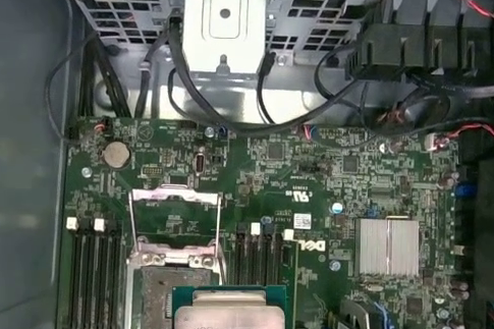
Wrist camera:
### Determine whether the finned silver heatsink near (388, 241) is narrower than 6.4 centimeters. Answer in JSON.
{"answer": true}

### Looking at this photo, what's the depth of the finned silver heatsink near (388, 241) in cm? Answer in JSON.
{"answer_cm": 29.9}

